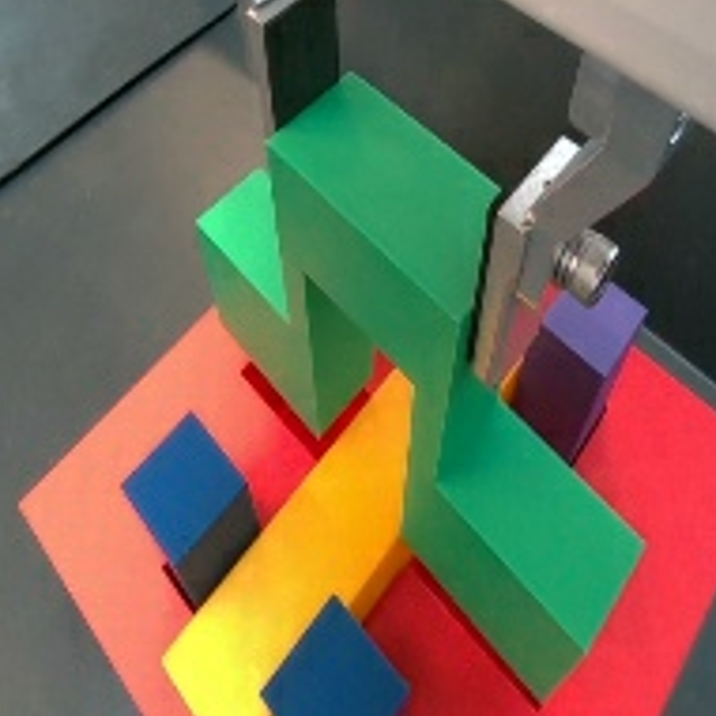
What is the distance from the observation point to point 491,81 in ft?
1.163

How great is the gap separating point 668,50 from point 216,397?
0.229 metres

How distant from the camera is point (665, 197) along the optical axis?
304 mm

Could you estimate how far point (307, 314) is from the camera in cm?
17.8

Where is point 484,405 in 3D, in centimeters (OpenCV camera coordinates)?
(3.6, 1.0, 16.6)

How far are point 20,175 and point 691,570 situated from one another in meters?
0.444

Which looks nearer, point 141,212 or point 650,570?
point 650,570

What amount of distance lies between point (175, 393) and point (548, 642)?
18.3 cm

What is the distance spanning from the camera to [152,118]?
0.436 meters

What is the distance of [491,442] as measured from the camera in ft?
0.564

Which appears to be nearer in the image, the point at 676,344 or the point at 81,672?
the point at 81,672

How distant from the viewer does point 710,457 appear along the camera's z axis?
24.8 centimetres

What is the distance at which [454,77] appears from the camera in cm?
37.3

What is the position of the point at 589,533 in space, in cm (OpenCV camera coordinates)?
(6.3, 3.6, 15.9)

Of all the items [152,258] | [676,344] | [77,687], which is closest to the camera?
[77,687]

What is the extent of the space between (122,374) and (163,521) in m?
0.176

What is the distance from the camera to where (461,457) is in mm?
170

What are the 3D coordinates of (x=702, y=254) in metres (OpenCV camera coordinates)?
(0.179, -0.040, 0.302)

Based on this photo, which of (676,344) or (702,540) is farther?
(676,344)

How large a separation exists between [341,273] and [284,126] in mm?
32

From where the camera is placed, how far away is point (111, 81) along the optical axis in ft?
1.450

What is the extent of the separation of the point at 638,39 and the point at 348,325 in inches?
5.45

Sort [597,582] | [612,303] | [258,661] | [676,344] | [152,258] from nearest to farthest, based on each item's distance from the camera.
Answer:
[597,582], [258,661], [612,303], [676,344], [152,258]
